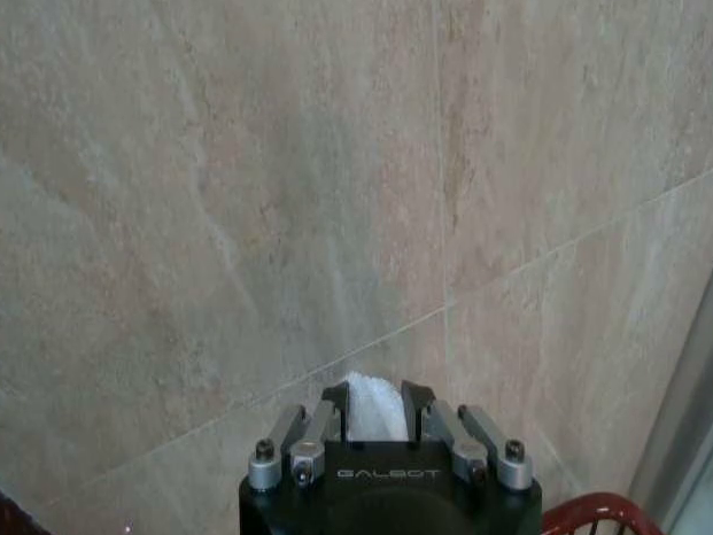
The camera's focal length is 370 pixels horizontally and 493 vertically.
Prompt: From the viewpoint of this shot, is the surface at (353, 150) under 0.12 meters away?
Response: No.

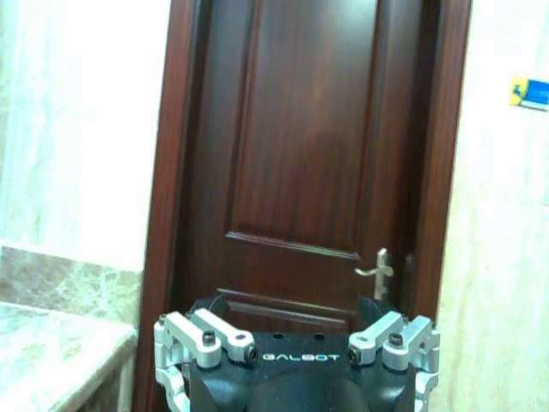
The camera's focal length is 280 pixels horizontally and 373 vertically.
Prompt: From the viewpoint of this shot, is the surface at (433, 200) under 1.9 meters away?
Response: Yes.

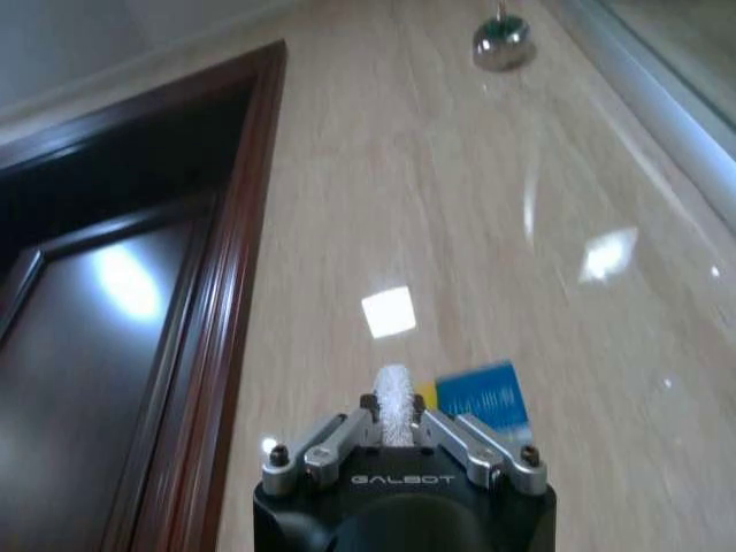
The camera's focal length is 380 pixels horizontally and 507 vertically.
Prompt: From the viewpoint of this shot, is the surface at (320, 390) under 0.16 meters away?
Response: No.

